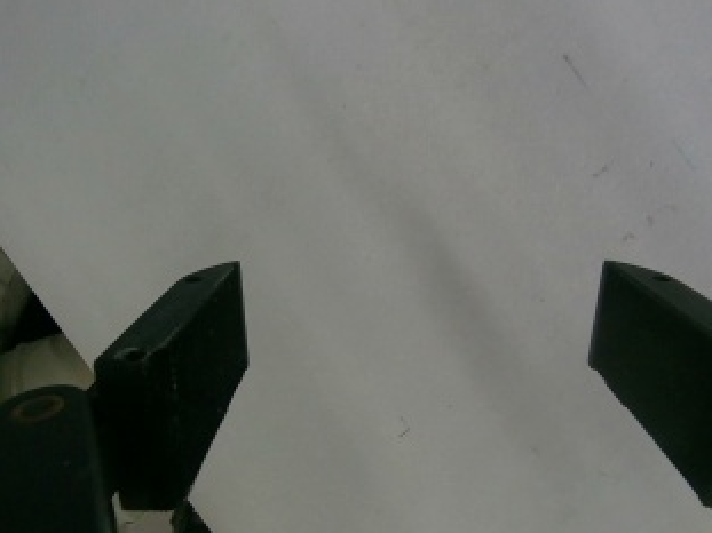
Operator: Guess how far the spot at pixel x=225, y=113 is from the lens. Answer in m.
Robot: 0.200 m
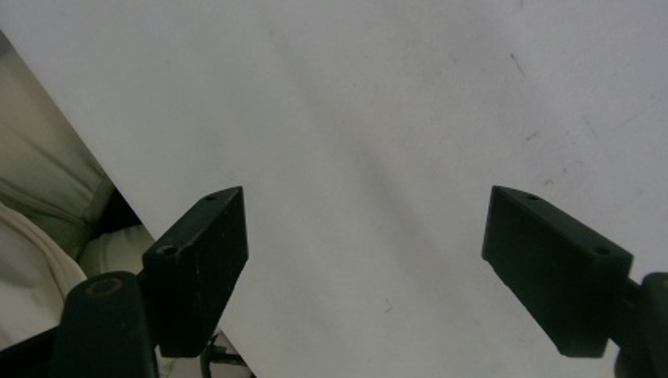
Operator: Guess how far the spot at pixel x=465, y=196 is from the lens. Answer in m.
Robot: 0.192 m
